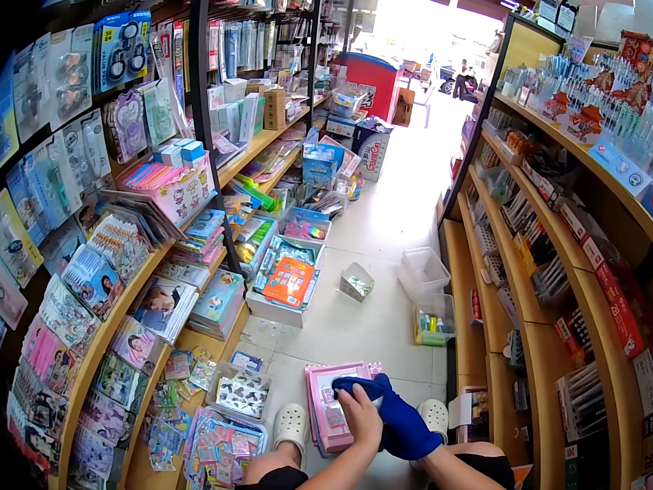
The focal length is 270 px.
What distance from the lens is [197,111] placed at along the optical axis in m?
0.524

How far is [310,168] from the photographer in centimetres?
143.2

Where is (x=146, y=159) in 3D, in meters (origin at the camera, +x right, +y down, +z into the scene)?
(-0.493, -0.226, 0.563)

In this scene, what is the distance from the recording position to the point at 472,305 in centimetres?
96.2

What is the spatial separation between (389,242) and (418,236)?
249 mm

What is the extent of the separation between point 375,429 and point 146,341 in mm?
538

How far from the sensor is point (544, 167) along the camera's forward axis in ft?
1.903

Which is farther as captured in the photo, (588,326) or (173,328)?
(173,328)

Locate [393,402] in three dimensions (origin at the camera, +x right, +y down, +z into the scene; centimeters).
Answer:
(10.2, 25.9, 36.9)

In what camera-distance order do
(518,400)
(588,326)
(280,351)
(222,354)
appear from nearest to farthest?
(588,326) → (518,400) → (222,354) → (280,351)

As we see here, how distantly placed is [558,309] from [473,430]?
1.524ft

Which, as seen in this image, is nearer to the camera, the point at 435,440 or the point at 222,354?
the point at 435,440

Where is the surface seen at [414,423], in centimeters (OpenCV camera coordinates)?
(13.1, 28.8, 33.7)

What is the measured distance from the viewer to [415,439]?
0.313 m

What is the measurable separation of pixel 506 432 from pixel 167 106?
118.2cm

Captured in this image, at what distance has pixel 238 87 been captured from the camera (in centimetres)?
86.3

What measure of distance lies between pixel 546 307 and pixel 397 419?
1.722ft

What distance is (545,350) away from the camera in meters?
0.431

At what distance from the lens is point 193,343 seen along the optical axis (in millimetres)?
835

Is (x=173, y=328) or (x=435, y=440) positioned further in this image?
(x=173, y=328)

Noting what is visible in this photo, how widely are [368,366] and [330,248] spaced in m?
0.713

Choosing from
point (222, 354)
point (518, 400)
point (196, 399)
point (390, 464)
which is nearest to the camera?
point (518, 400)

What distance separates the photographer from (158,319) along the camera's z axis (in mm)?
561
